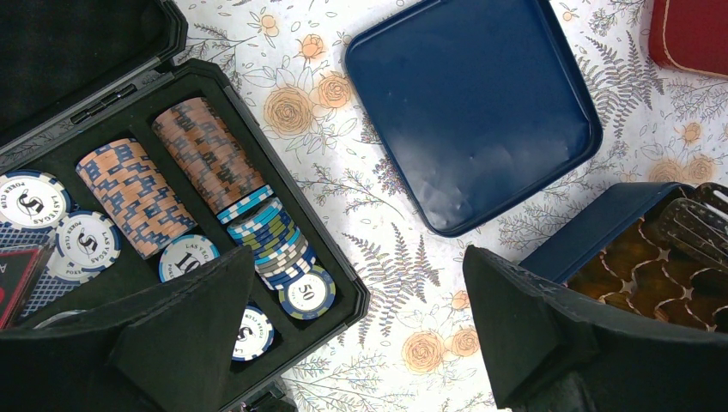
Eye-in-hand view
How much distance separates the camera from the poker chip case @ [360, 300] in cm?
=> 26.5 centimeters
Say how far the poker chip case @ [360, 300] is from the surface at [22, 136]. Use cm.
=> 23.6 centimeters
Would you say the surface at [443, 26] is behind the surface at [22, 136], depth-wise, from the camera's view?
=> yes
